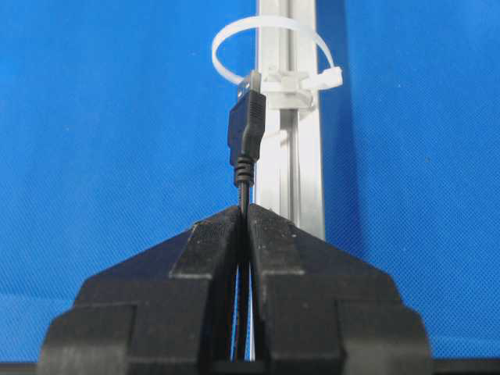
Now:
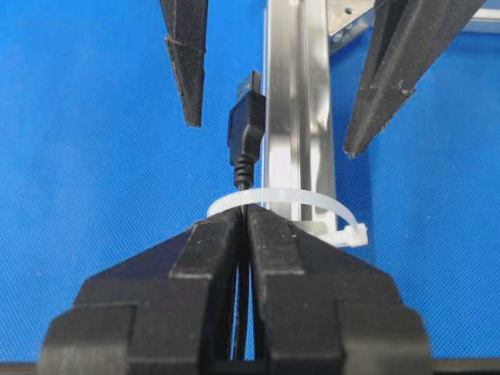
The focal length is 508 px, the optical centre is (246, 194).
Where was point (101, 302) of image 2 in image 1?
on the gripper
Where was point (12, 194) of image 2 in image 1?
[44, 70]
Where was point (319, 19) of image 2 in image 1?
out of view
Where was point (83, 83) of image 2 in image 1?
out of view
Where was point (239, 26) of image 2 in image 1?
out of view
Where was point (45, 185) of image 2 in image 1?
[71, 63]
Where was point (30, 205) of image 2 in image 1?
[59, 78]
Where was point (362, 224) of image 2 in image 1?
[339, 67]
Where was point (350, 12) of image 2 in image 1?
out of view
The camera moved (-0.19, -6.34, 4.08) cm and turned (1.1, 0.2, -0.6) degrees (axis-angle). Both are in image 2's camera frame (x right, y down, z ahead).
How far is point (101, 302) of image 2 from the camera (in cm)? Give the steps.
Match in image 1: it moves with the camera, so can't triangulate
Depth ≈ 8.5 cm
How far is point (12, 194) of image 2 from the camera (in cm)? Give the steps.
Match in image 1: (44, 70)
Lens distortion: small
With the camera's turn undone = (44, 70) rotated by (-1.1, -0.2, 0.6) degrees = (44, 78)
Parallax in y = 78 − 194 = -116 px
Pixels from centre = 78 − 194 = -116 px
Depth = (focal length × move down − pixels from centre × move ahead) / parallax = (508 × (-6.34) − (-116) × 4.08) / (-116) = (-3220.72 − (-473.28)) / (-116) = -2747.44 / (-116) = 23.7 cm
